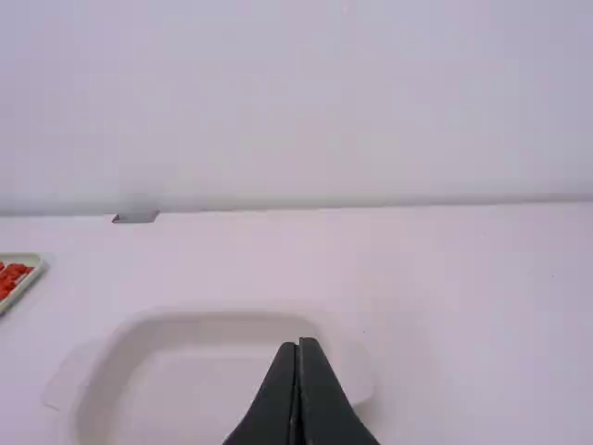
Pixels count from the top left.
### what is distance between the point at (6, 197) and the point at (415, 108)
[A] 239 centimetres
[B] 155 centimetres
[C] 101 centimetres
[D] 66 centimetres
[D] 66 centimetres

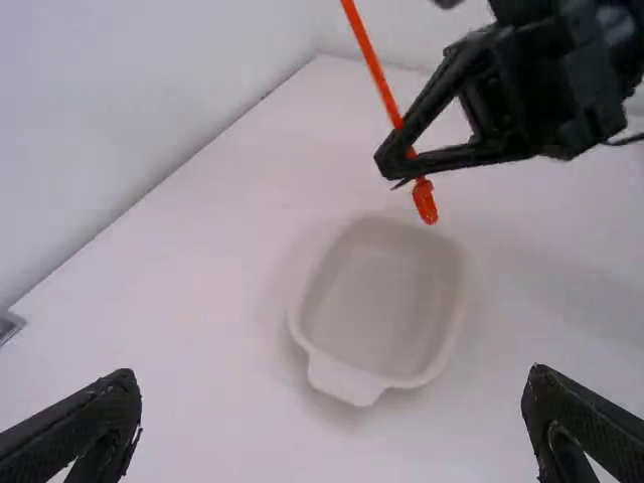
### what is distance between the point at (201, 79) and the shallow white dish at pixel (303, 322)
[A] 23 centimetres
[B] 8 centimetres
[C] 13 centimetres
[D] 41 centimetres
[D] 41 centimetres

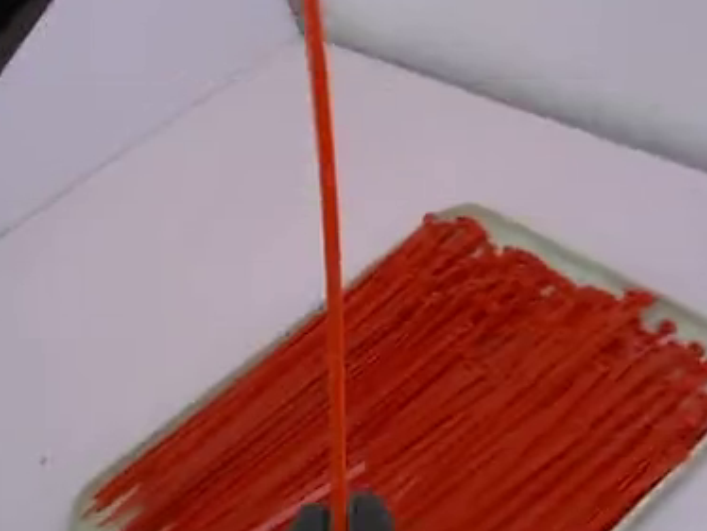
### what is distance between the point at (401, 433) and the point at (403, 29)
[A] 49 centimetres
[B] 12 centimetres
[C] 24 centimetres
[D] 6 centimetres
[A] 49 centimetres

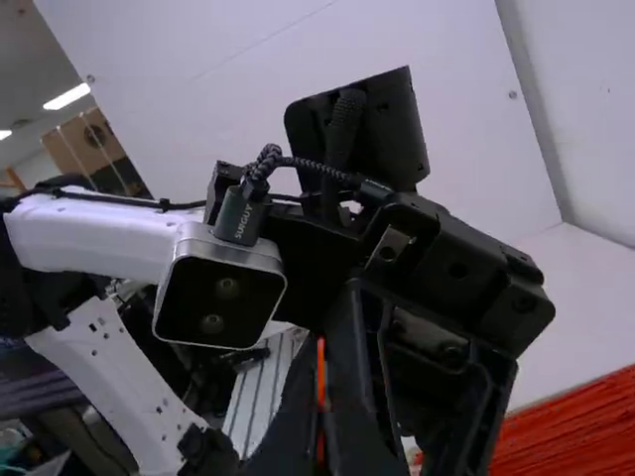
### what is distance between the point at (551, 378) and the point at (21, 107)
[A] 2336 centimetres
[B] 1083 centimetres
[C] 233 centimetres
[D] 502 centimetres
[D] 502 centimetres

